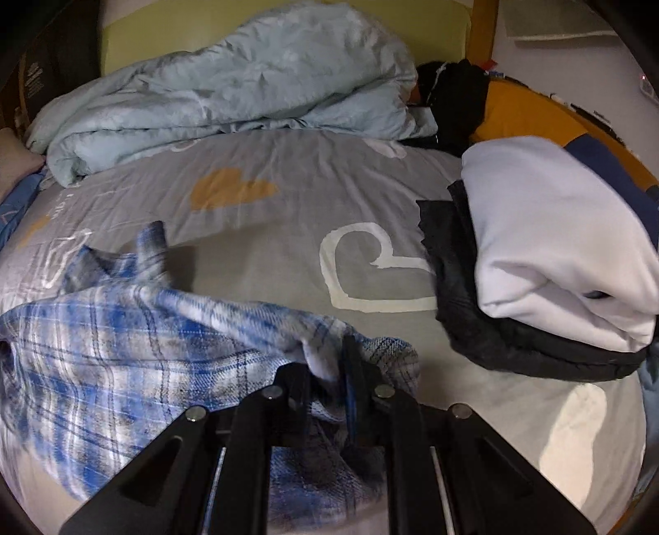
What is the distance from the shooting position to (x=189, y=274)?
215 mm

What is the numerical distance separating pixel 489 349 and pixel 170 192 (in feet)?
1.409

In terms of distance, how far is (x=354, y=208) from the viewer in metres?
0.282

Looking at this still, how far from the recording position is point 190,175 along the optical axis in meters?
0.347

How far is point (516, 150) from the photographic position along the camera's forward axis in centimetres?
14.0

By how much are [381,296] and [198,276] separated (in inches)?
6.47

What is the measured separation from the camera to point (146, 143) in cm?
38.9

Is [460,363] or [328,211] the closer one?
[460,363]

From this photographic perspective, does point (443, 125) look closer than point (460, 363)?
No

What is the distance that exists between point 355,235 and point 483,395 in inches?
7.38

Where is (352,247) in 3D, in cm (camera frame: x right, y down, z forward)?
(2.3, -2.9, 23.8)

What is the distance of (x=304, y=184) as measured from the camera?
0.318m

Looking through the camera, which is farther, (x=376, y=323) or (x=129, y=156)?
(x=129, y=156)

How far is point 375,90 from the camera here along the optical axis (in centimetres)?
40.4

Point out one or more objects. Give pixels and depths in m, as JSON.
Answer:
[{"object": "crumpled pale blue duvet", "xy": [231, 98], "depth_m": 0.374}]

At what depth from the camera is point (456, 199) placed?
21.0 cm

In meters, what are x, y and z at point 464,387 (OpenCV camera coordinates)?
(0.096, 0.076, 0.147)

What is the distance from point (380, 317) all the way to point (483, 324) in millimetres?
77
